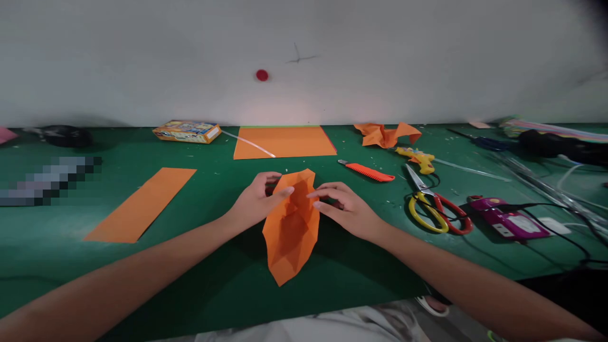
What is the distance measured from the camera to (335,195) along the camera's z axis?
258 mm

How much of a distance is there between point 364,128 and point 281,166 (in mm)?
392

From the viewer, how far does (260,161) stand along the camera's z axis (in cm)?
41.6

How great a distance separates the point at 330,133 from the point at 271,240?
473 millimetres

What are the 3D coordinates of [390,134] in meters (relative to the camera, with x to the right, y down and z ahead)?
(0.318, -0.178, 0.526)

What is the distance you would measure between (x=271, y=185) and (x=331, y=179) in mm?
151

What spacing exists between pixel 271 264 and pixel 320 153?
0.361 m

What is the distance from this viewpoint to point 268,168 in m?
0.396

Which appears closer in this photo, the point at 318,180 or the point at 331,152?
the point at 318,180

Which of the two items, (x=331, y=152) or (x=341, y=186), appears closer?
(x=341, y=186)

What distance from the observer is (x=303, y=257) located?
238 millimetres

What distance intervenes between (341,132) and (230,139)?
382mm

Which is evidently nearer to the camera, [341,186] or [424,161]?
[341,186]

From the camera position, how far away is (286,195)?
0.255 m

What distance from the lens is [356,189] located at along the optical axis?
360 mm

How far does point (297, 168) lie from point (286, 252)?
24.3 centimetres

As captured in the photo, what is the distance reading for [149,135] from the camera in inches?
18.85

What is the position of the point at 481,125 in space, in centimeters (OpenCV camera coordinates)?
(77.7, -26.7, 64.6)

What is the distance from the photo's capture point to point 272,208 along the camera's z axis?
0.796 feet

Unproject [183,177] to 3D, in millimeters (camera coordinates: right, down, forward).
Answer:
(-272, 15, 357)

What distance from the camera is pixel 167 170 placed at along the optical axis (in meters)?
0.366

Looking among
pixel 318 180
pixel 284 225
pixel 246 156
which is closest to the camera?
pixel 284 225

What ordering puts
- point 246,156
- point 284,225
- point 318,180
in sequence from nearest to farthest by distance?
point 284,225 → point 318,180 → point 246,156
